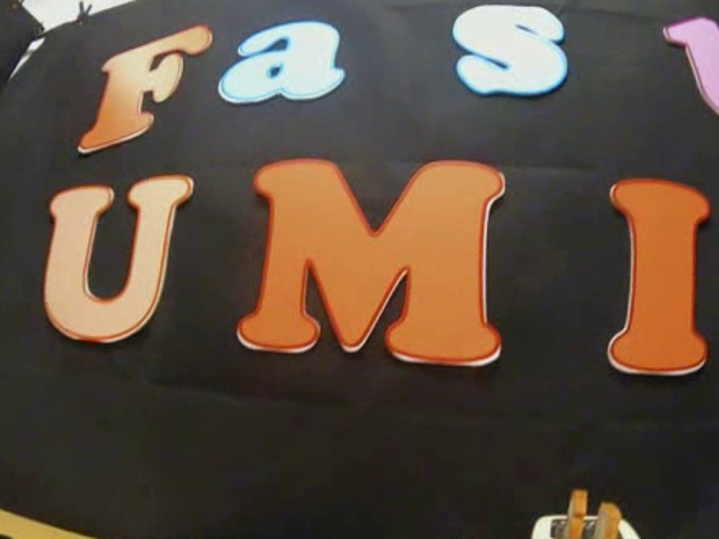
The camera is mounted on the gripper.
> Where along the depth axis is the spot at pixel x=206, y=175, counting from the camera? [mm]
Approx. 832 mm
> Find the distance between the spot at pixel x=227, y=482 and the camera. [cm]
Approx. 67 cm
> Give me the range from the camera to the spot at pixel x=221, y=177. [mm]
Approx. 825 mm
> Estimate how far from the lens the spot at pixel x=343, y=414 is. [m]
Approx. 0.67 m
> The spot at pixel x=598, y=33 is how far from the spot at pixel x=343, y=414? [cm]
Approx. 89 cm
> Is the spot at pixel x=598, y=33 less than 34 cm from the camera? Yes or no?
No
